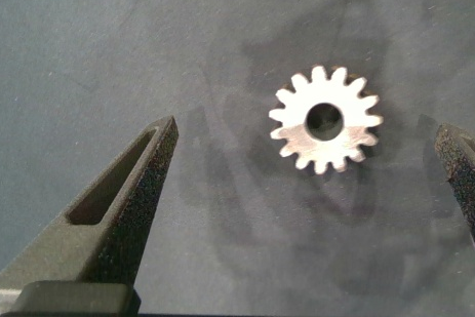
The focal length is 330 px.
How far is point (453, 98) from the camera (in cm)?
14.5
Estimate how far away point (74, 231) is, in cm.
7.3
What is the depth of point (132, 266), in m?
0.086
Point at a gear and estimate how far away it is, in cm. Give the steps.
Position in the image: (323, 97)
Edges: (320, 65), (330, 162)
Size in pixels = √((330 − 320)² + (162 − 65)²) = 98 px
Physical size ≈ 3.7 cm
Depth = focal length × physical size / size in pixels = 330 × 3.7 / 98 = 12.5 cm
